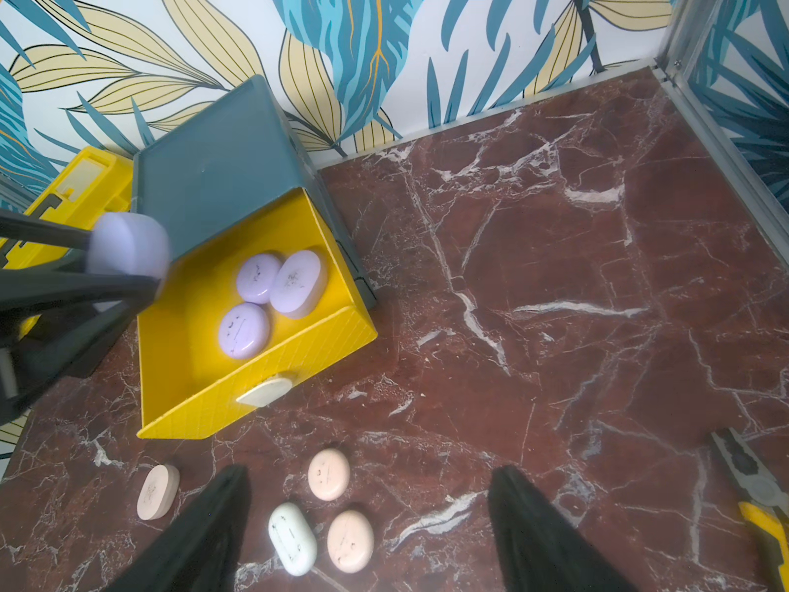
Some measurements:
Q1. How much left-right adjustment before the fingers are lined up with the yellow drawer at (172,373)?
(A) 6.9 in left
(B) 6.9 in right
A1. (A)

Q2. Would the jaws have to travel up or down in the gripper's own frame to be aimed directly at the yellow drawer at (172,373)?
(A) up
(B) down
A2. (B)

